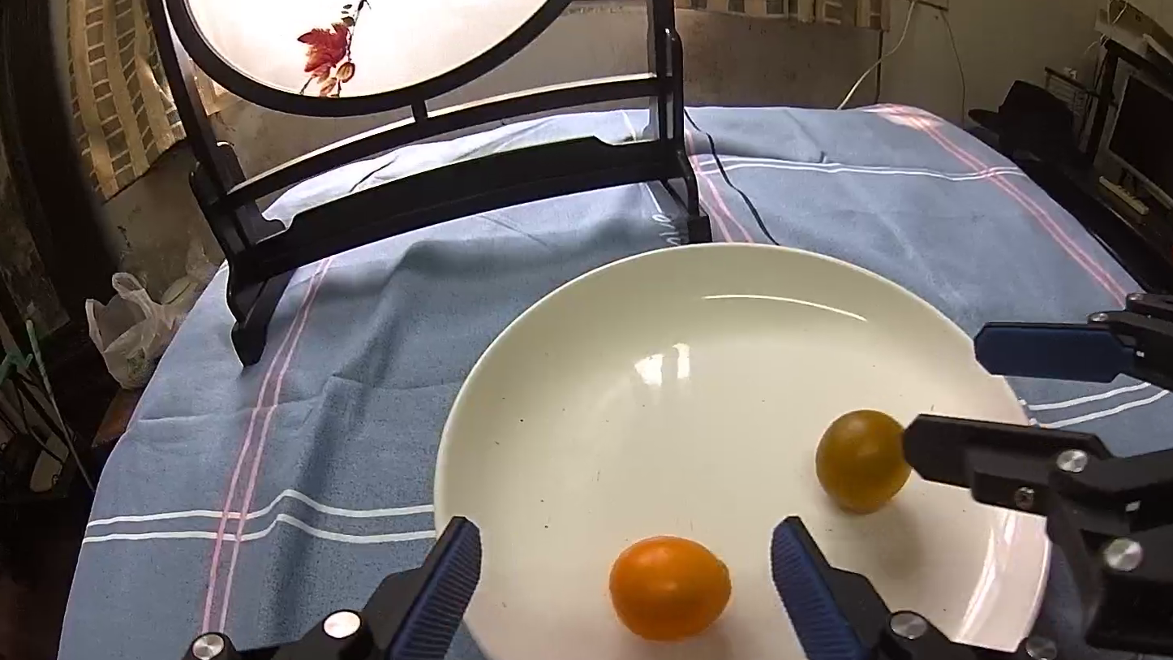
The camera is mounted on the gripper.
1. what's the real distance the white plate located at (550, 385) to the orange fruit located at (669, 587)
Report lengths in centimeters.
approximately 12.0 centimeters
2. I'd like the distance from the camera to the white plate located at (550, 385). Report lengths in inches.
approximately 9.1 inches
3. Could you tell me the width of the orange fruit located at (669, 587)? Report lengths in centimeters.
approximately 3.9 centimeters
